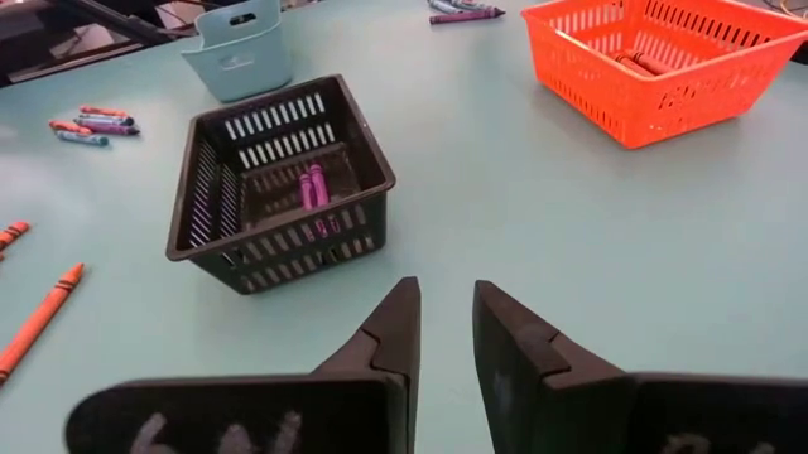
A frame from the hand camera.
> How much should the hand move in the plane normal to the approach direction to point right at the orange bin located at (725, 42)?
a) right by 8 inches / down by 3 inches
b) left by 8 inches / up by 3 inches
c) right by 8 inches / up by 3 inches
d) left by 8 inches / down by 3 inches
c
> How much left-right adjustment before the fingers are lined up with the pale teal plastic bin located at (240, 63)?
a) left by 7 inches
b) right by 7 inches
a
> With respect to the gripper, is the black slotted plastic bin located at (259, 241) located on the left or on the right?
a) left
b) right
a
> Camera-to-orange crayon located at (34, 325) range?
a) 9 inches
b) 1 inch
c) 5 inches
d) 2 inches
a
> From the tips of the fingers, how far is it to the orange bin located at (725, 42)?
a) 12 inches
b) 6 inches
a
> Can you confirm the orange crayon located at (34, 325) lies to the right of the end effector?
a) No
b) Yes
a
